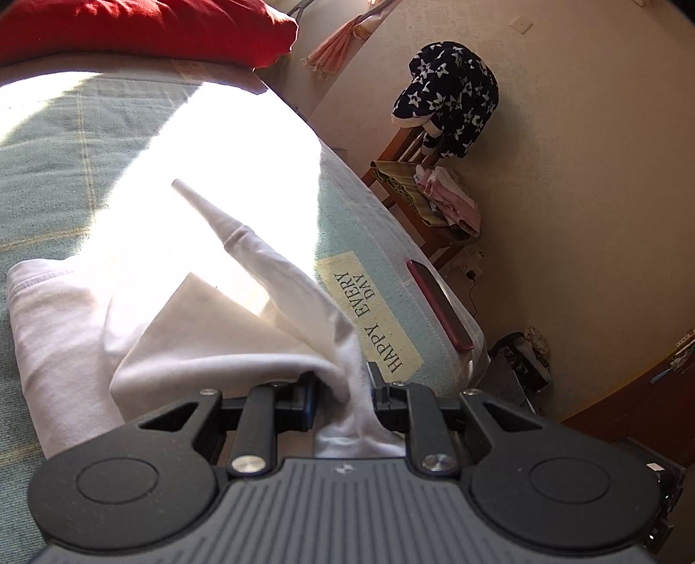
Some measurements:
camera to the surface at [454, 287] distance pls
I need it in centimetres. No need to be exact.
136 centimetres.
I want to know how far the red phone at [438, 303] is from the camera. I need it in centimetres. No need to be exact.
46 centimetres.
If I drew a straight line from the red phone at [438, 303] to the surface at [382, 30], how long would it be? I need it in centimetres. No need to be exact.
159 centimetres.
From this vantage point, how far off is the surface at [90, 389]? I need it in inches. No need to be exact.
5 inches.
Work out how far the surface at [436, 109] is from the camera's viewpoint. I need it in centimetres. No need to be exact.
87 centimetres.
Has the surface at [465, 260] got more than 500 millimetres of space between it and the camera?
Yes.
